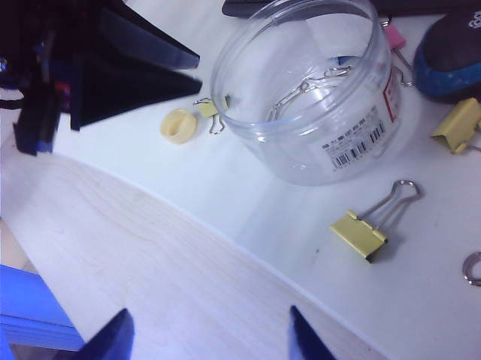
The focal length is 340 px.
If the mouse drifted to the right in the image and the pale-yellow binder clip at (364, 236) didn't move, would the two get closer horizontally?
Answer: no
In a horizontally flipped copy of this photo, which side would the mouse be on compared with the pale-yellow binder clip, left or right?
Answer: left
